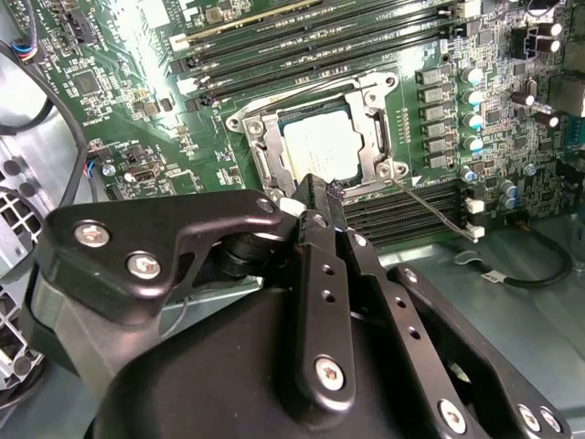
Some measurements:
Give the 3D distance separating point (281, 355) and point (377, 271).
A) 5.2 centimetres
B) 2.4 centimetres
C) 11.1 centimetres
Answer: A
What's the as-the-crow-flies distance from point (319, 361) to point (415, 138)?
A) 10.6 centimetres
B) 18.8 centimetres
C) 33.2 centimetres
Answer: B
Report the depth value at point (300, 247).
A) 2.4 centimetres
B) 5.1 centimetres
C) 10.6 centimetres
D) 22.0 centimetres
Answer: C
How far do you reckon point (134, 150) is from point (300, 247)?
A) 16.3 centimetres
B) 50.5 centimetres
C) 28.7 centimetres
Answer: A
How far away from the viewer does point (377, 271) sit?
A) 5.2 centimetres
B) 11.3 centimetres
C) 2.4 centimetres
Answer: B
